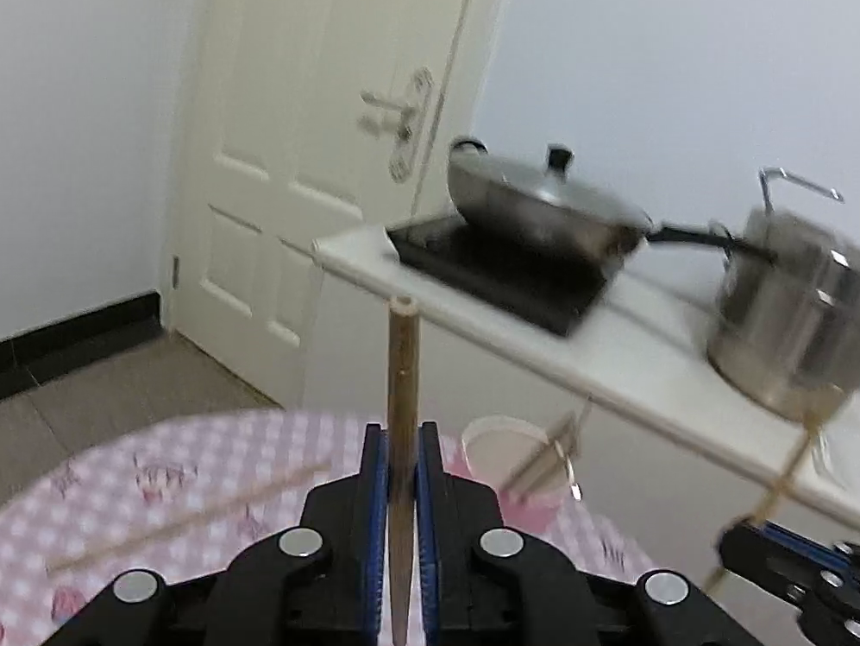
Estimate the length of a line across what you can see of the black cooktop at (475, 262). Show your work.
Actual size: about 27.9 cm
Endpoints: (390, 228), (591, 308)
Size in the image = sqrt((591 - 390)^2 + (308 - 228)^2) = 216 px
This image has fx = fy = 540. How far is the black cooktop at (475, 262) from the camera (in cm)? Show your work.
Depth = focal length * actual size / size in the image = 540 * 27.9 / 216 = 69.8 cm
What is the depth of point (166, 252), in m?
1.703
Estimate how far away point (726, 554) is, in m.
0.152
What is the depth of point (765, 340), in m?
0.566
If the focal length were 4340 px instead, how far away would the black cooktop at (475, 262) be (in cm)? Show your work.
Depth = focal length * actual size / size in the image = 4340 * 27.9 / 216 = 560.6 cm
